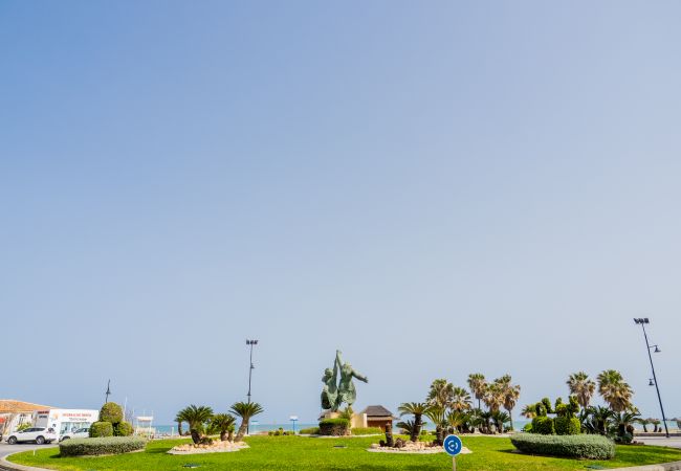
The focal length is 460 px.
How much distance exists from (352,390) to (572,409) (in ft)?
83.7

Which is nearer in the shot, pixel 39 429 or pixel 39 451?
pixel 39 451

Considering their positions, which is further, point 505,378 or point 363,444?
point 505,378

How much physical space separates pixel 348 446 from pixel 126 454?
1443cm

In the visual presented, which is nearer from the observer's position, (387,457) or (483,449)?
(387,457)

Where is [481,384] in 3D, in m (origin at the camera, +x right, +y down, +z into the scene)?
(22.66, 24.00, 73.88)

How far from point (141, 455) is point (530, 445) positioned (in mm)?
22932

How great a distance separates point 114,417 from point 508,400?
5918 centimetres

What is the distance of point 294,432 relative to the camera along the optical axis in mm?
49469

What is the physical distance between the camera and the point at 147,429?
69500 millimetres

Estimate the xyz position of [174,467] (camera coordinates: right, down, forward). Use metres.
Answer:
(-7.89, 11.03, 21.84)

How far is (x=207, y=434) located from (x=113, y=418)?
23.8 feet

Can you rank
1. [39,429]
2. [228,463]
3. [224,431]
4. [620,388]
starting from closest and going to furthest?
[228,463] < [224,431] < [39,429] < [620,388]

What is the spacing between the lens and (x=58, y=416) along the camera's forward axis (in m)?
55.4

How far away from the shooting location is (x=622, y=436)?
3953 centimetres

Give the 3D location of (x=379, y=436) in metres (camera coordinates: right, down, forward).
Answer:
(3.41, 17.53, 39.94)

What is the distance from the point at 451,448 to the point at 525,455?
15.1 meters

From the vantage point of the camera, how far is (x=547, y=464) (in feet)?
72.3

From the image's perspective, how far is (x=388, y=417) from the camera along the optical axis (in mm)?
62281

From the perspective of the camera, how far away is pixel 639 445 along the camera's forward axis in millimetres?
36625

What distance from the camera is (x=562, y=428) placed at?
1073 inches

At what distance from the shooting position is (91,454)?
2809 cm

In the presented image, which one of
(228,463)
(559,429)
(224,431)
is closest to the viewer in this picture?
(228,463)
